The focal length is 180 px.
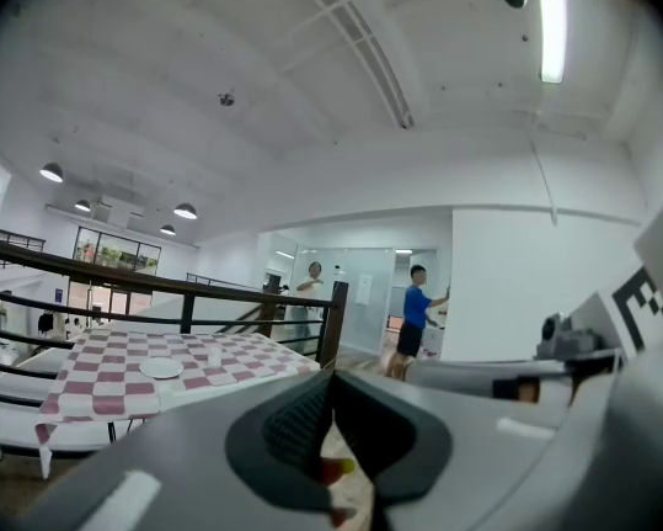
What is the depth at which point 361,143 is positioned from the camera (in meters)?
2.47

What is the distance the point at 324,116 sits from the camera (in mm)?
2371

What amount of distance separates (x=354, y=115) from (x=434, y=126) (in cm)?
109.7

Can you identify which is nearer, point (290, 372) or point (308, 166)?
point (290, 372)

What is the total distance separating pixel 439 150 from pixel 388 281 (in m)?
2.57

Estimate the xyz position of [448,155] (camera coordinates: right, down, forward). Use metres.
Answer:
(1.308, -1.249, 1.745)

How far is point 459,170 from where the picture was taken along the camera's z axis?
1.65 meters

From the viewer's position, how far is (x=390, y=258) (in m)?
3.85

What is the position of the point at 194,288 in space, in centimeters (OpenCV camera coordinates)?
(-76.3, 12.2, 89.1)

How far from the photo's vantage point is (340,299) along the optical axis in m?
2.18

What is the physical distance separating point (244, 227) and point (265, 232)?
49.0cm

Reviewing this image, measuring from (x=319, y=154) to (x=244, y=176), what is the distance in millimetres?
2041

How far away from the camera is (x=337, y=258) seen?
14.823 feet

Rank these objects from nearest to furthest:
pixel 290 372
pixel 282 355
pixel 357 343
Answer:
pixel 290 372 → pixel 282 355 → pixel 357 343

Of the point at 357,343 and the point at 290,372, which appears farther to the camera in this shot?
the point at 357,343

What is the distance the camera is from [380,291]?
3.79m

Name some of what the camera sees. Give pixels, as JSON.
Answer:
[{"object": "table", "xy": [116, 371]}]

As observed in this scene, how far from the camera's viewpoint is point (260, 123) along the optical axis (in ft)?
8.21
